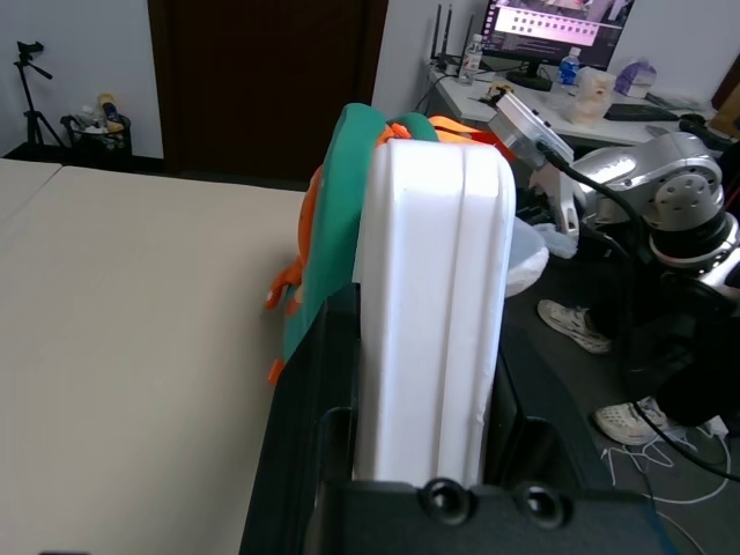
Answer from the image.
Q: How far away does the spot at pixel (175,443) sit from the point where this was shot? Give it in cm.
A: 37.3 centimetres.
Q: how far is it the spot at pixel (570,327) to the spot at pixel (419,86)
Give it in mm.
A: 1269 millimetres.
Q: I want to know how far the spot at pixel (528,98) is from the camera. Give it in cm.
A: 170.4 centimetres.
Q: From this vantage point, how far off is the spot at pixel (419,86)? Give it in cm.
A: 211.4 centimetres.
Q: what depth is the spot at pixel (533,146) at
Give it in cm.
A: 31.8 centimetres.
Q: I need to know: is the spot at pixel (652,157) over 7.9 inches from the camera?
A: Yes.
